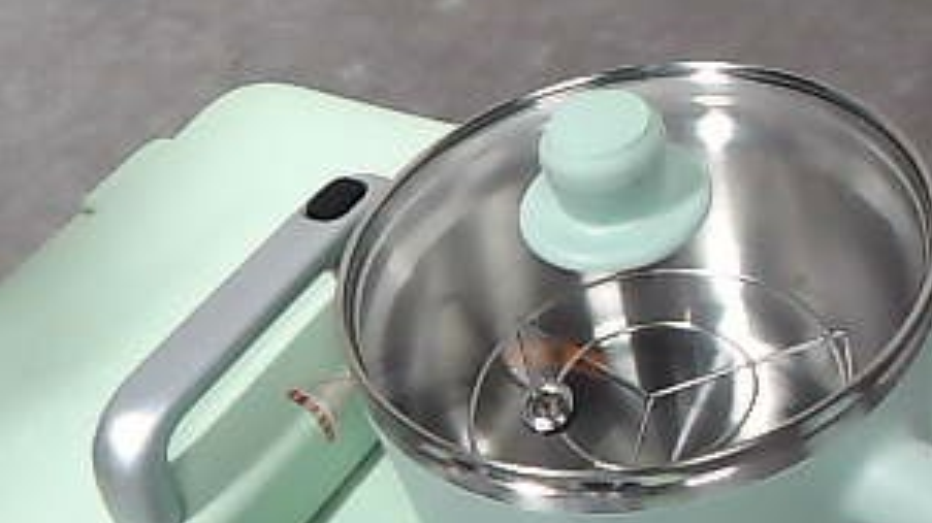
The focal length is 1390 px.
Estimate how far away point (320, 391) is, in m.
0.44
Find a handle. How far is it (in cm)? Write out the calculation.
Position in the image: (150, 406)
Endpoints: (112, 516), (298, 213)
Size in the image = √((298 - 112)² + (516 - 213)²) = 356 px
Real size ≈ 11.2 cm
Distance = focal length · real size / size in the image = 1390 · 11.2 / 356 = 43.7 cm
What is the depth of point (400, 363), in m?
0.38
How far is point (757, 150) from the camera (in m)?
0.39
